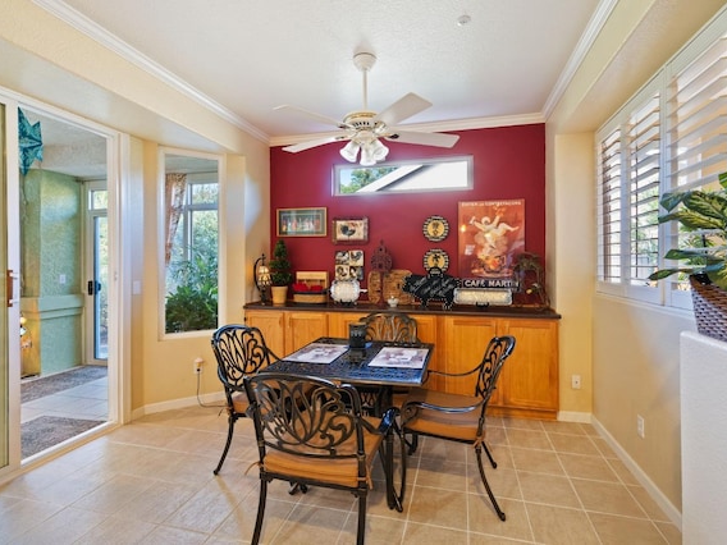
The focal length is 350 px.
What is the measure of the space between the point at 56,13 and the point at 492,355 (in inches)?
128

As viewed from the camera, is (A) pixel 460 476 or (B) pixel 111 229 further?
(B) pixel 111 229

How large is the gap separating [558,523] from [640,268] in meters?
1.63

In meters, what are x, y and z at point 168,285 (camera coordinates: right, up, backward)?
(-1.95, -0.13, -3.66)

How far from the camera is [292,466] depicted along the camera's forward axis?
5.50 ft

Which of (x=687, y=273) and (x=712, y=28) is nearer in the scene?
(x=687, y=273)

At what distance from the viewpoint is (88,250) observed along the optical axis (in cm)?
475

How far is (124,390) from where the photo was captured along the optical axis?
3.23 m

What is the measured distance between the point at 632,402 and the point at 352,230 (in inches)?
115

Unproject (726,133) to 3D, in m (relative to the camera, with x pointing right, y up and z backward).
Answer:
(1.60, 0.61, -1.47)

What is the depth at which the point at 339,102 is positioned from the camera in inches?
127

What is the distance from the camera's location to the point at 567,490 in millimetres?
2104

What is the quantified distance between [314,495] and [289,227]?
288cm

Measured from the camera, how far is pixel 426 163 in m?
3.82

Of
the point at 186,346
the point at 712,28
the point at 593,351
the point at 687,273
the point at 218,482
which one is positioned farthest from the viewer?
the point at 186,346

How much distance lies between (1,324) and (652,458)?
13.7 ft

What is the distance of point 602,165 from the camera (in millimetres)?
2839

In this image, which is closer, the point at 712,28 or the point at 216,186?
the point at 712,28

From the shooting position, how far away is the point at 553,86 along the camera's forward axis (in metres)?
2.83

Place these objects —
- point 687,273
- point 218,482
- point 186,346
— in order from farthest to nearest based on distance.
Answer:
point 186,346 > point 218,482 > point 687,273

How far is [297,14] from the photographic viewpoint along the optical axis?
6.92 feet

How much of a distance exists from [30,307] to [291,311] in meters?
3.09

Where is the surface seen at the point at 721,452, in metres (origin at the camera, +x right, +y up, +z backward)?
(1.17, -0.59, -1.09)
